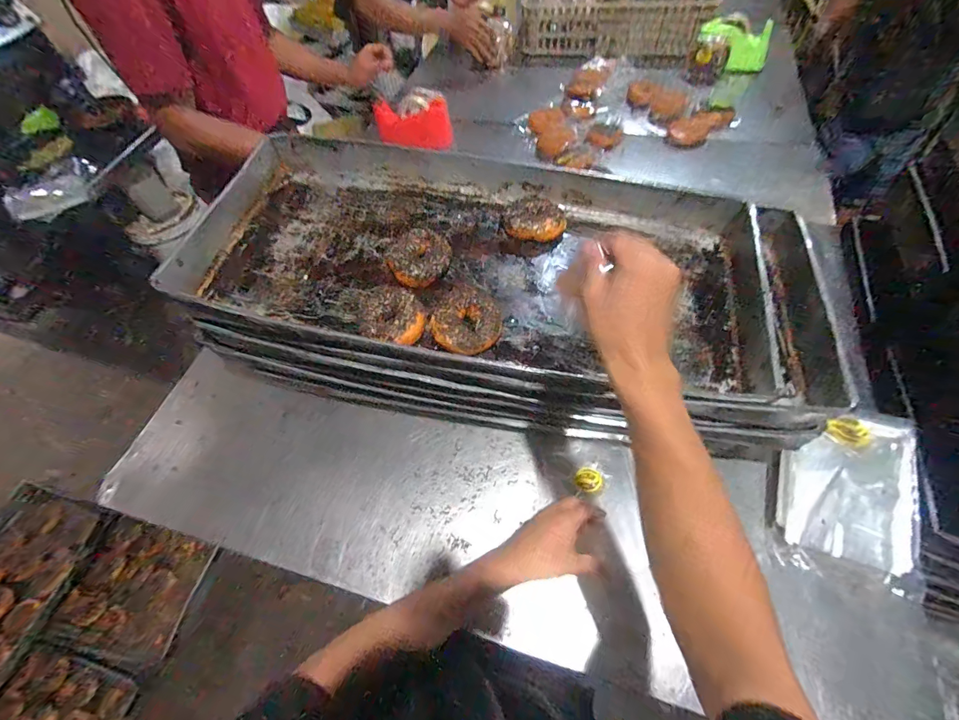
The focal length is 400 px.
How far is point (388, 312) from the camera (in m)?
0.542
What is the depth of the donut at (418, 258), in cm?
62.0
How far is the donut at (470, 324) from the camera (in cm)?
56.0
